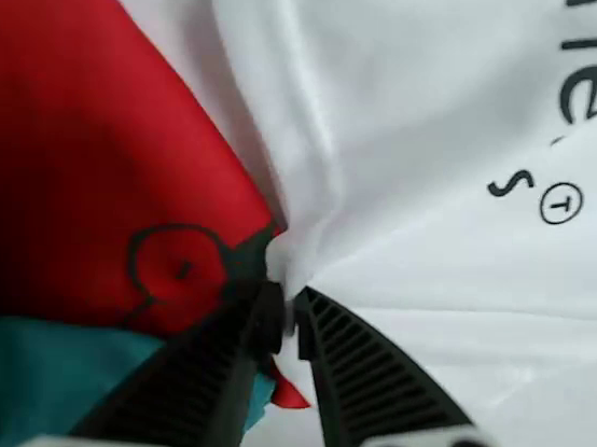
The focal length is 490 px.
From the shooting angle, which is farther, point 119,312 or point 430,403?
point 119,312

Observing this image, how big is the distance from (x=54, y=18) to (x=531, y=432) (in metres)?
0.220

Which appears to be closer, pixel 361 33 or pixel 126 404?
pixel 126 404

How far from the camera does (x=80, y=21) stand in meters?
0.111

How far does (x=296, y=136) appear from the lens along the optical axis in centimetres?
13.4

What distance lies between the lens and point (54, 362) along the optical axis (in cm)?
12.7

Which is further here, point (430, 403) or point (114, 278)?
point (114, 278)

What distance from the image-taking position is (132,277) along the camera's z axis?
0.145 metres

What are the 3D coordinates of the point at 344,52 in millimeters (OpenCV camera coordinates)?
(12, -44, 126)

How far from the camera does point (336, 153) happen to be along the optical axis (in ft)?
0.454

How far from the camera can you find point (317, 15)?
12.1 centimetres

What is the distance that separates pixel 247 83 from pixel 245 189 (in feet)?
0.095

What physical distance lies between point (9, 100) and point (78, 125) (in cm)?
1.6

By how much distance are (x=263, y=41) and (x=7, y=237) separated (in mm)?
87

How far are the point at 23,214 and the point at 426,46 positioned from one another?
0.380ft

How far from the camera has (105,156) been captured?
12.6 centimetres

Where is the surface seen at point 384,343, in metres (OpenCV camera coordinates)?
(0.018, 0.026, 0.105)

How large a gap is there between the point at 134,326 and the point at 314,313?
0.209 feet

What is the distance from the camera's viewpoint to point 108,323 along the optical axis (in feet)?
0.492

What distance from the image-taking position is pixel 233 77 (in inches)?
5.03

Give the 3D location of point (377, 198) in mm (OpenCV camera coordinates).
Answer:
(23, -7, 142)
